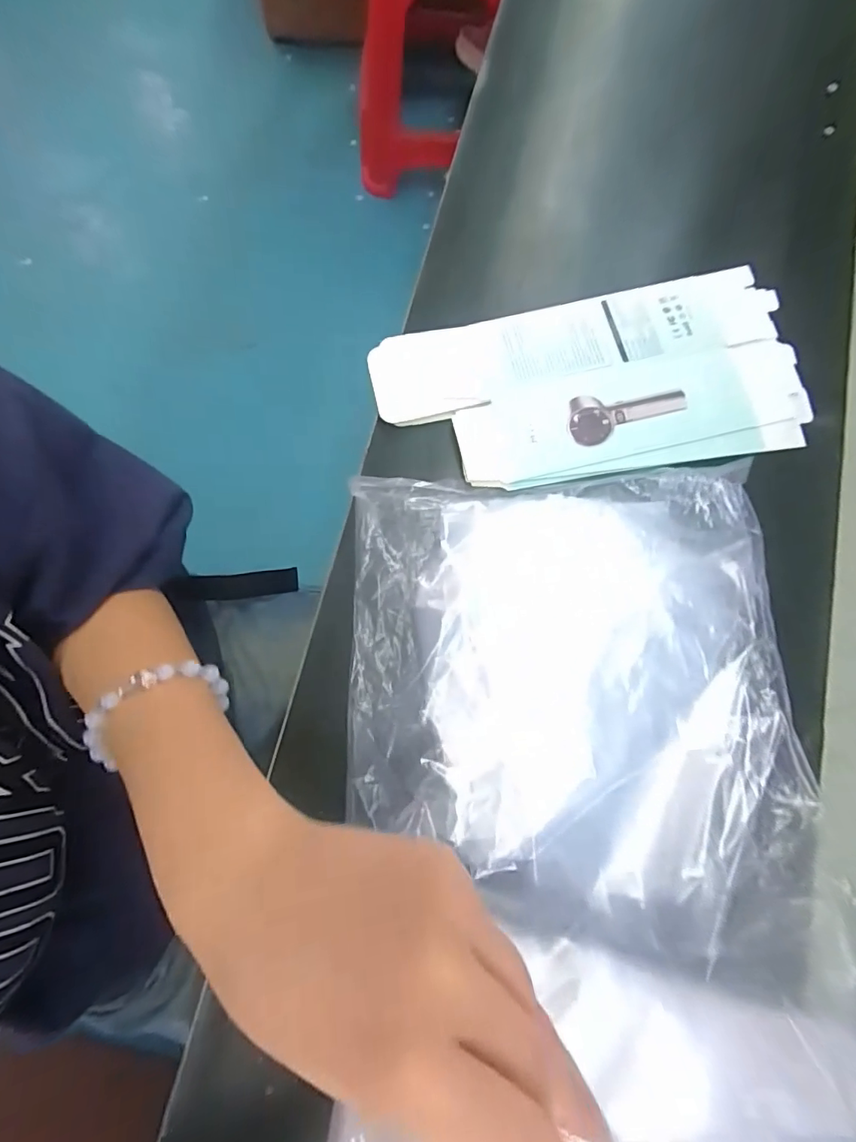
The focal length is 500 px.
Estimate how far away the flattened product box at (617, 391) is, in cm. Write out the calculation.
Opposite edges: (385, 423), (784, 342)
Actual size ≈ 26.6 cm
Apparent size = sqrt((784 - 385)^2 + (423 - 342)^2) = 407 px
Distance from the camera = focal length * actual size / apparent size = 500 * 26.6 / 407 = 32.7 cm
